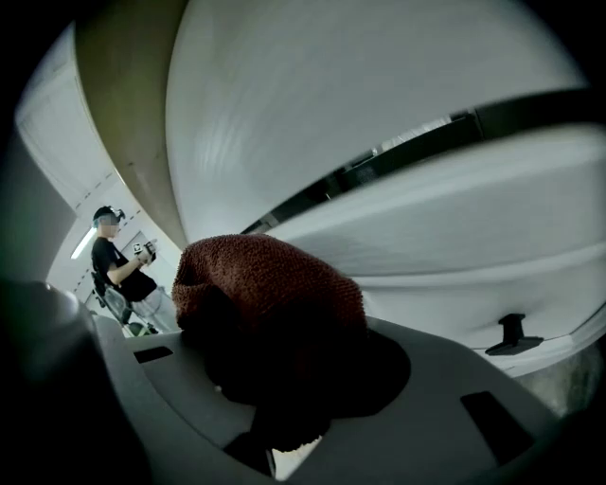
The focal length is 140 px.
**Could you estimate how far the spot at pixel (203, 279) is from the camera? Roughly is fine.**
85 millimeters

**40 millimeters — is the spot at pixel (211, 276) closer than that to the camera? (Y/N)**
N

**At what distance from the camera does the spot at pixel (239, 270) appear? Roughly is fine.**
83 millimeters

